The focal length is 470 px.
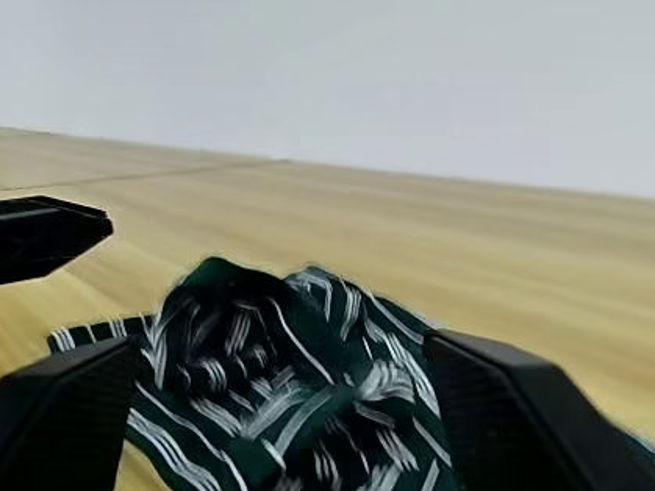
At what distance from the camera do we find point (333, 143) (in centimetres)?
81.8

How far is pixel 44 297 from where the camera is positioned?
342 millimetres

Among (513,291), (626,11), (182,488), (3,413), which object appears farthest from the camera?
(626,11)

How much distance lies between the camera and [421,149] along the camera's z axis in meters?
0.739

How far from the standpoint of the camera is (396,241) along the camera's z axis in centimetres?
46.5

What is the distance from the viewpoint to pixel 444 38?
2.221 feet

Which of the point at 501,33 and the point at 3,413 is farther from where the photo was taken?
the point at 501,33

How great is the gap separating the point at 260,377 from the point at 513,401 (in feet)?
0.532

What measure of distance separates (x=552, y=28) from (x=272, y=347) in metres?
0.554

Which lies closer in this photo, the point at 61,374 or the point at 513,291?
the point at 61,374

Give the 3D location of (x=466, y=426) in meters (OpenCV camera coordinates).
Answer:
(0.024, 0.031, 0.081)

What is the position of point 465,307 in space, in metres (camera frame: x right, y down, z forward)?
(0.096, 0.044, 0.337)

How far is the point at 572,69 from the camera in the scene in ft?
1.938

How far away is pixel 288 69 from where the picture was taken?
833mm

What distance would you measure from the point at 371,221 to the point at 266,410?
36.2 centimetres

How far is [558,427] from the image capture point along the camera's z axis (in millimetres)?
61

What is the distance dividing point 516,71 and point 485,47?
5.1 centimetres

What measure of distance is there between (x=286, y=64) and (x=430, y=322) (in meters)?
0.643

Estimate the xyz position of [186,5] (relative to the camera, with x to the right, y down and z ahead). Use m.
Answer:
(-0.260, -0.438, 0.902)

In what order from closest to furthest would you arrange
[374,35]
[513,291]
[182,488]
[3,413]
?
[3,413] → [182,488] → [513,291] → [374,35]

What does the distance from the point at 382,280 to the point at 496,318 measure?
0.094 meters

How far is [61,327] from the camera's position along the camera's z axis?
0.303 m

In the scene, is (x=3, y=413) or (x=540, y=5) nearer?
(x=3, y=413)
